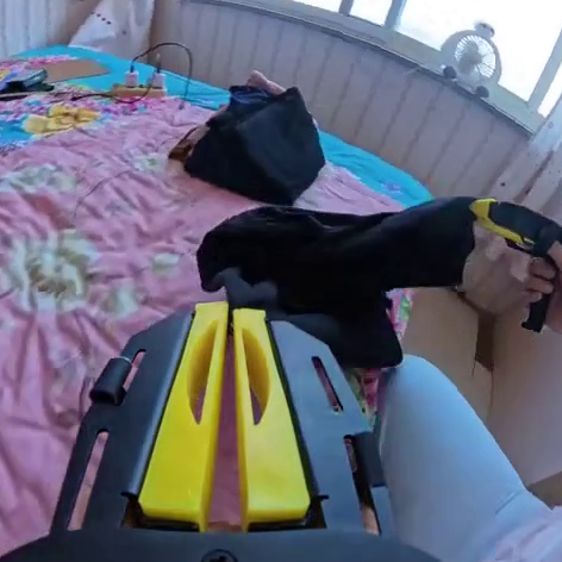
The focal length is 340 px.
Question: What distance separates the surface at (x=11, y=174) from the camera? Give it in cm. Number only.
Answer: 47.1

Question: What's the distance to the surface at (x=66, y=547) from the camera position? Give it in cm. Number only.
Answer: 3.8

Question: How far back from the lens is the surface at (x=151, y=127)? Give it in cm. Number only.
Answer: 73.8

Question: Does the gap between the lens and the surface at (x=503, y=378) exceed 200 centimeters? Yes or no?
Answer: no

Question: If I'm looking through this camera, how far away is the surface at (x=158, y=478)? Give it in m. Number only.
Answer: 0.059

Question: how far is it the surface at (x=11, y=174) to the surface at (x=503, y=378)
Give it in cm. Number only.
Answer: 173.9

